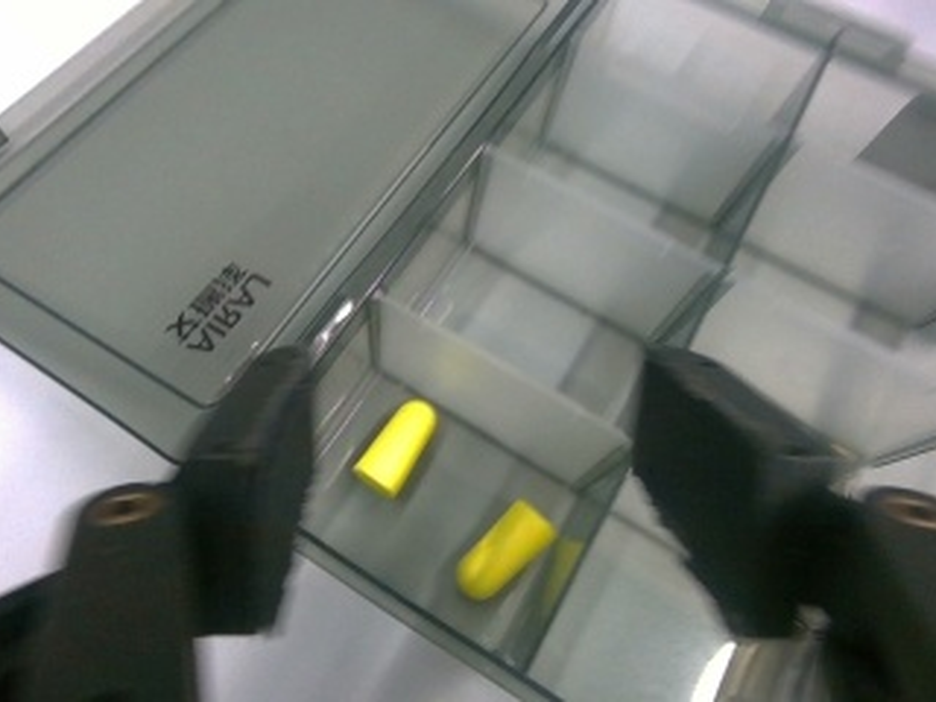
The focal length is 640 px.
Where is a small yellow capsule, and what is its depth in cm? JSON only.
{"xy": [387, 460], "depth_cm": 15.2}
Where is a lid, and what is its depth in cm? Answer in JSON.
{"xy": [138, 223], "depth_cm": 19.0}
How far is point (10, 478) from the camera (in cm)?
16.1
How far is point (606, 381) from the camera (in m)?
0.176
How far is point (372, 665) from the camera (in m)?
0.146
